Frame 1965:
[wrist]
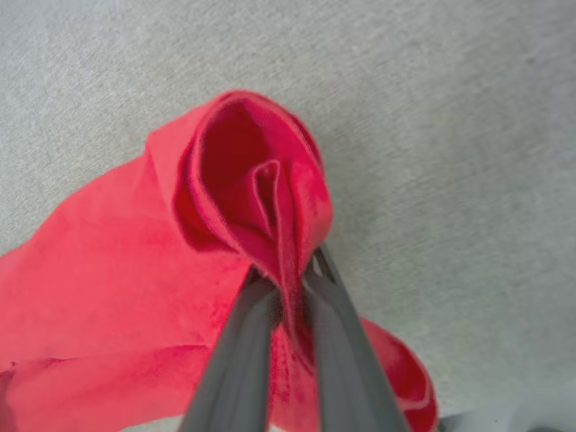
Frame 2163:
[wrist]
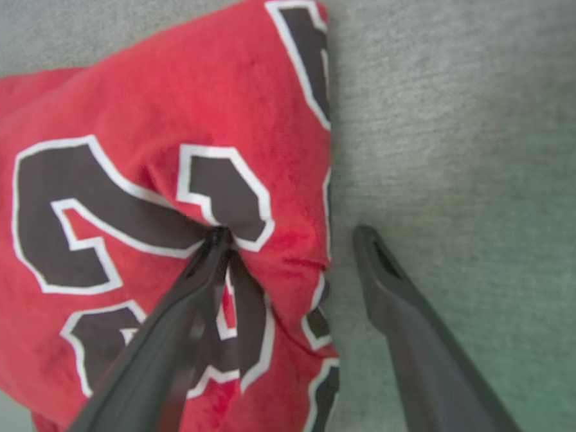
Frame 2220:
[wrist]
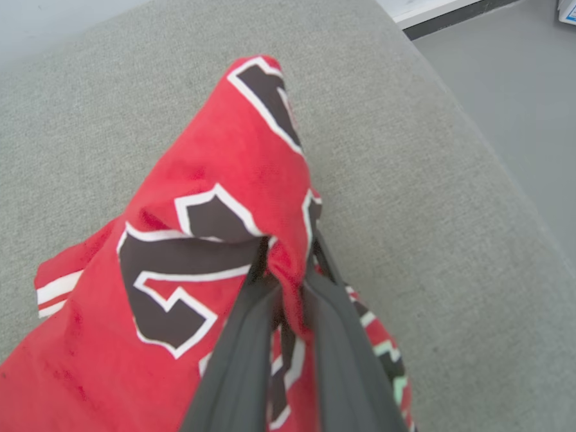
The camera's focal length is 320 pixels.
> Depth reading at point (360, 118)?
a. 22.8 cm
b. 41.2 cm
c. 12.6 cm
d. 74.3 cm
a.
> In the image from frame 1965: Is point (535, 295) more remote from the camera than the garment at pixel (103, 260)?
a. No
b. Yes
a.
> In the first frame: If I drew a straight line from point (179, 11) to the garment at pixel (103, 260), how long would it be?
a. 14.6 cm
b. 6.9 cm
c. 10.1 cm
a.
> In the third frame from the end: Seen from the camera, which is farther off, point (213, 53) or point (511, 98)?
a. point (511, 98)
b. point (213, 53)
b.
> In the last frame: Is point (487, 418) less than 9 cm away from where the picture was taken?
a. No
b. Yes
a.
